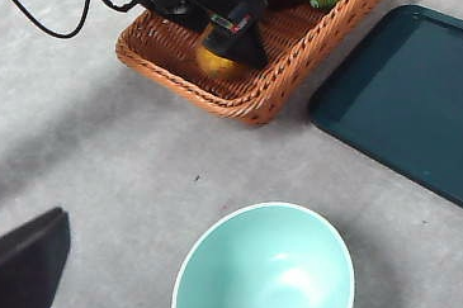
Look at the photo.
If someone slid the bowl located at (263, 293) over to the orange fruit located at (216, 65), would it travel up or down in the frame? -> up
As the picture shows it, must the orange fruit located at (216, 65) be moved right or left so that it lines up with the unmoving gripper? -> right
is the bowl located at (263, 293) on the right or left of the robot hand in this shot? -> left
